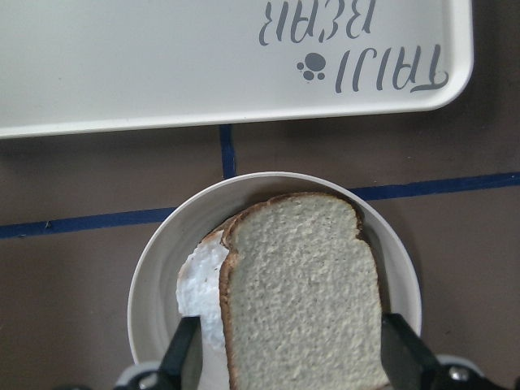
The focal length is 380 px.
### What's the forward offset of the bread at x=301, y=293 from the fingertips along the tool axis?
approx. 0.075 m

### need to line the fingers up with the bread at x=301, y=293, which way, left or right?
right

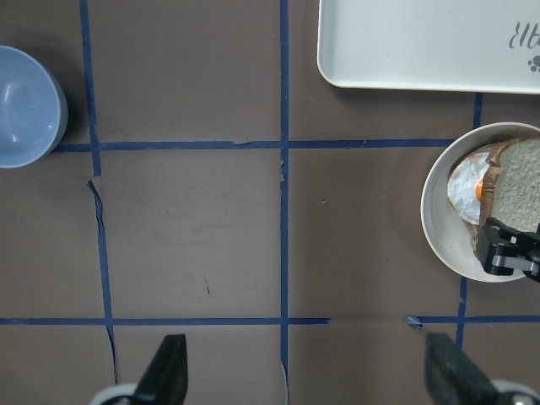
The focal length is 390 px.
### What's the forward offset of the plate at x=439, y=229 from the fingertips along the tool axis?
approx. 0.343 m

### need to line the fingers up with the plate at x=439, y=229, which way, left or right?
right

